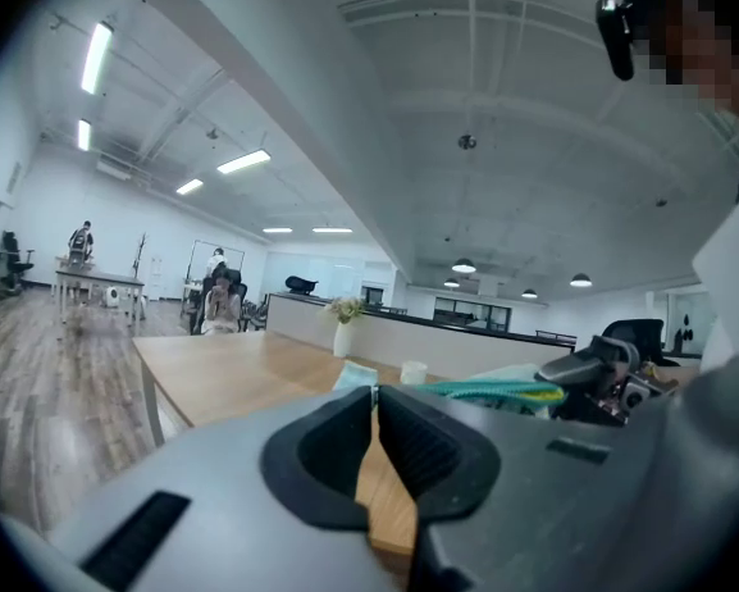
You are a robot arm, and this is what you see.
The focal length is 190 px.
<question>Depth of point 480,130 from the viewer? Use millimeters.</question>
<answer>1916 millimeters</answer>
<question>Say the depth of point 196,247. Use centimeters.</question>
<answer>337.2 centimeters</answer>
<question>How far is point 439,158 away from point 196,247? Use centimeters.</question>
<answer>517.4 centimeters</answer>
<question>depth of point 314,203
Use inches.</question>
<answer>182.7 inches</answer>
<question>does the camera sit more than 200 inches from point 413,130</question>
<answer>No</answer>
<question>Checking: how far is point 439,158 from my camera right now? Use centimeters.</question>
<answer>265.3 centimeters</answer>
